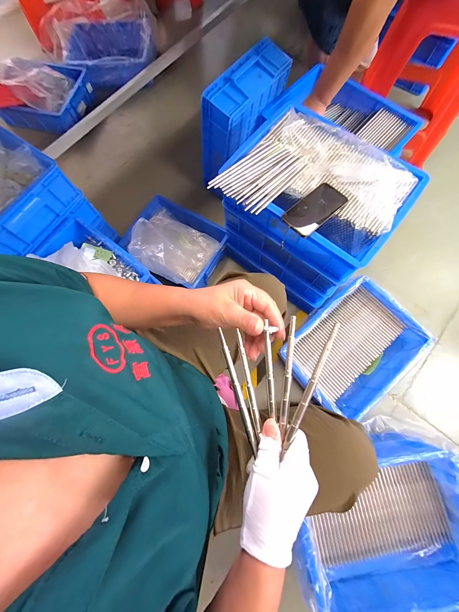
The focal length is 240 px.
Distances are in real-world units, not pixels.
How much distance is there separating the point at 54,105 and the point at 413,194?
1.478 meters

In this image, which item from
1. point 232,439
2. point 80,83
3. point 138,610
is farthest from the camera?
point 80,83

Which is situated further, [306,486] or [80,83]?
[80,83]

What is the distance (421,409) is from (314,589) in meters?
0.614

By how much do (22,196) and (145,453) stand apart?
69.6 centimetres

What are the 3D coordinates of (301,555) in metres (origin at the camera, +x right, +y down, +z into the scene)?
(0.169, 0.582, 0.549)

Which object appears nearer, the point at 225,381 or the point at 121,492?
the point at 121,492

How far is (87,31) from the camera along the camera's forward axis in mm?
1192

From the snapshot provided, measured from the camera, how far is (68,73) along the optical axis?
1135 millimetres

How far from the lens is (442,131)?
2.824 feet

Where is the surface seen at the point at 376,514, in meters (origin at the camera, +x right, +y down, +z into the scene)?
(0.390, 0.552, 0.624)

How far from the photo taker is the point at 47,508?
13.8cm

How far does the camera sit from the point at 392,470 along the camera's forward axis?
2.084 ft

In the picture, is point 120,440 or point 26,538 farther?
point 120,440

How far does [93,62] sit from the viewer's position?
1104 mm

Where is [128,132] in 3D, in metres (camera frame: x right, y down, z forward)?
(-0.503, -0.858, 1.168)

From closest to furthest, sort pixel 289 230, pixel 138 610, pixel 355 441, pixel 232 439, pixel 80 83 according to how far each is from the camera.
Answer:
pixel 138 610 < pixel 355 441 < pixel 232 439 < pixel 289 230 < pixel 80 83

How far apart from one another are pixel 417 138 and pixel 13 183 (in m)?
1.337

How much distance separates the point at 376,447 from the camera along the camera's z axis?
659 mm

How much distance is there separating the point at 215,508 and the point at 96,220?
2.737 ft

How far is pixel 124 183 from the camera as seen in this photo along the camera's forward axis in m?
1.144

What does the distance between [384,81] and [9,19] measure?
6.991 ft

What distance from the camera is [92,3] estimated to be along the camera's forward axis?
111.7 centimetres
